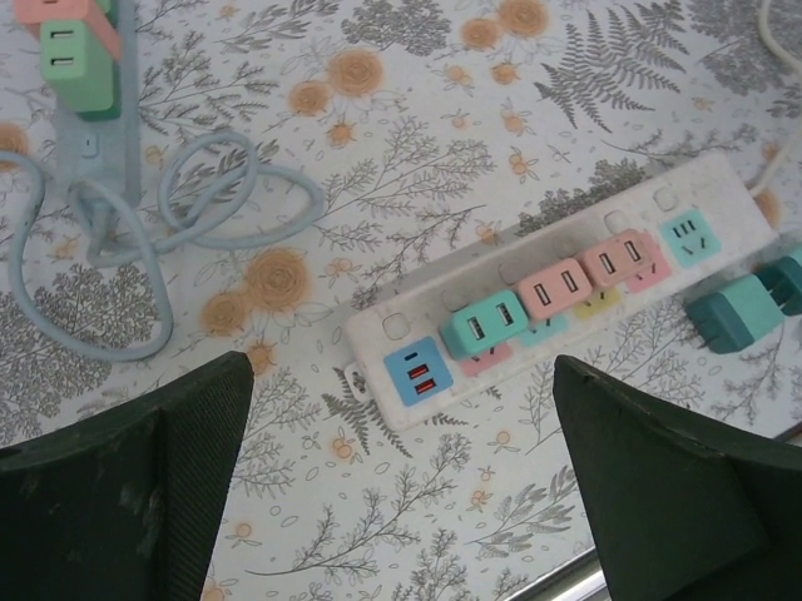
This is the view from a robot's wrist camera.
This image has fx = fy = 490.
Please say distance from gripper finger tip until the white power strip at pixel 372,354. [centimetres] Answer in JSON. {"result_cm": 15.7}
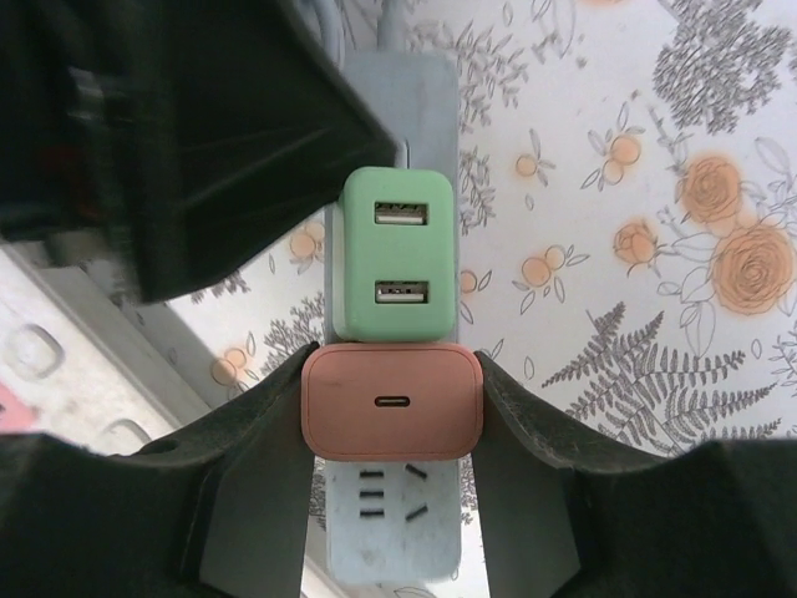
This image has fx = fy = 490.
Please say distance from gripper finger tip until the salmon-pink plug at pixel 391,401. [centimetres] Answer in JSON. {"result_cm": 3.6}
